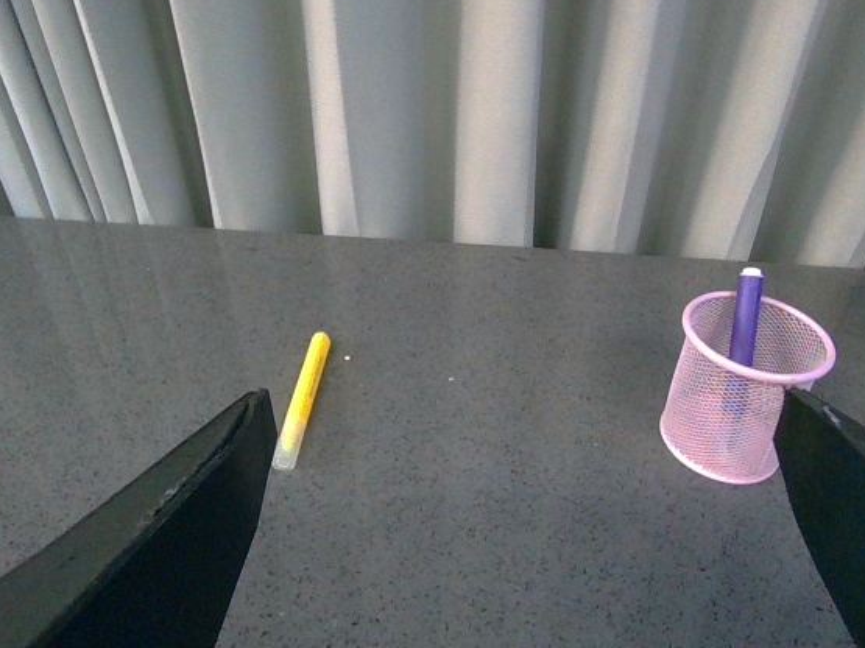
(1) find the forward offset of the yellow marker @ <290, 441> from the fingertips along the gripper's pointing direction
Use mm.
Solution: 226 millimeters
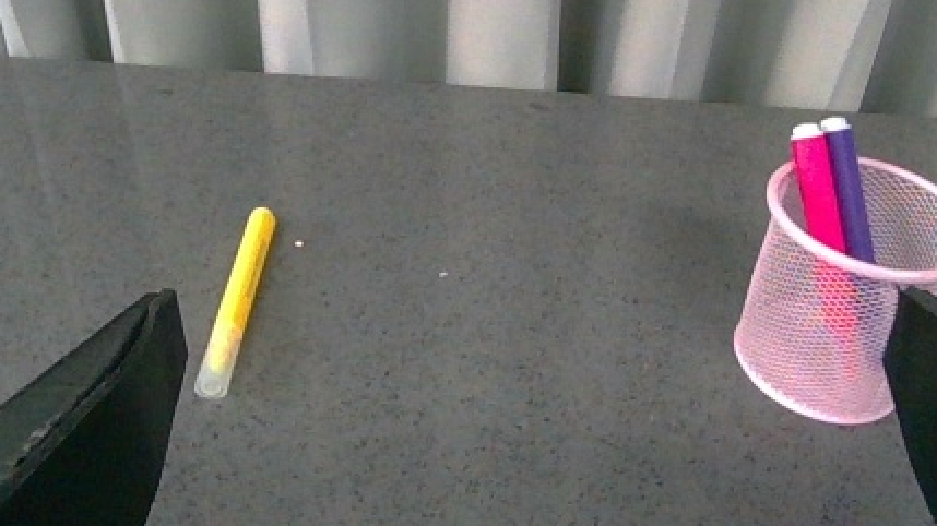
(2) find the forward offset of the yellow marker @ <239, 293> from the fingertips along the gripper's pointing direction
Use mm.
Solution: 273 millimeters
